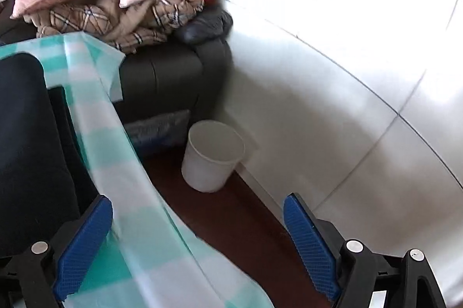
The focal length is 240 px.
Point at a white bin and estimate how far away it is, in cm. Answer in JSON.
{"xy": [215, 147], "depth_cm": 101.6}
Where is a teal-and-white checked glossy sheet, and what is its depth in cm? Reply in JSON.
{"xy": [159, 302], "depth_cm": 14.8}
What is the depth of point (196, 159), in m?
0.90
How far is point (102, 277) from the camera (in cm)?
15.2
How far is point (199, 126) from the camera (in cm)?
96.6
